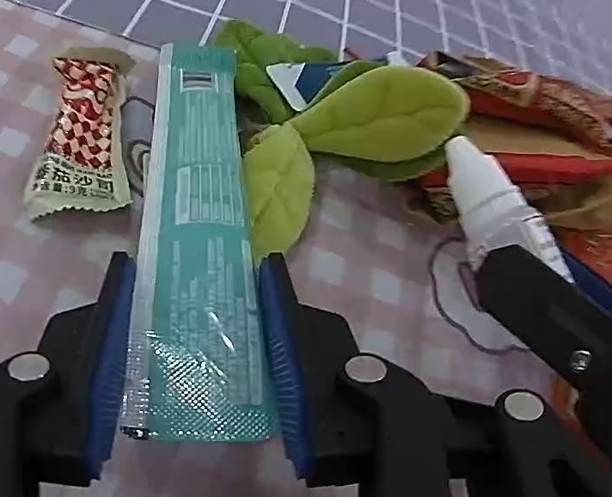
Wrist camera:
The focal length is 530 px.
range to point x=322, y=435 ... 3 in
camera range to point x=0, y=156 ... 6 in
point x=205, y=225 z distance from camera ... 5 in
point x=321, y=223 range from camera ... 8 in
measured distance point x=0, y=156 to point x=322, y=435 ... 6 in
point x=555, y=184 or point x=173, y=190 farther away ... point x=555, y=184
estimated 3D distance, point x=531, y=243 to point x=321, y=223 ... 3 in
